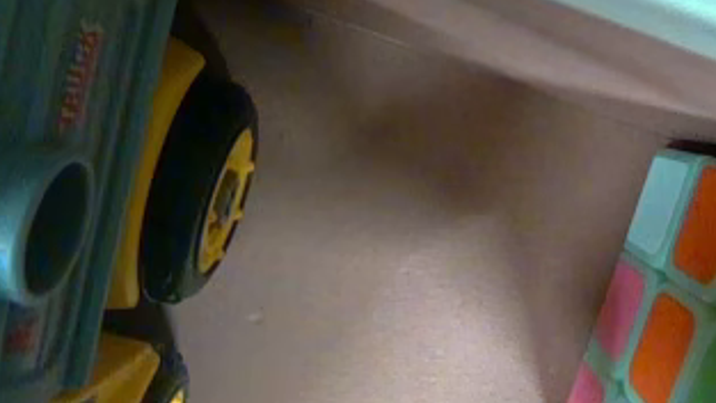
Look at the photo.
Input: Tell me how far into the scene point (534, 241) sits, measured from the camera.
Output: The camera is 0.128 m from point (534, 241).
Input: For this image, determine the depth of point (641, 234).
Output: Roughly 0.119 m.
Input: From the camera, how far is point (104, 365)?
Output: About 0.104 m.
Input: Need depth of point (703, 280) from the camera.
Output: The camera is 0.093 m from point (703, 280).
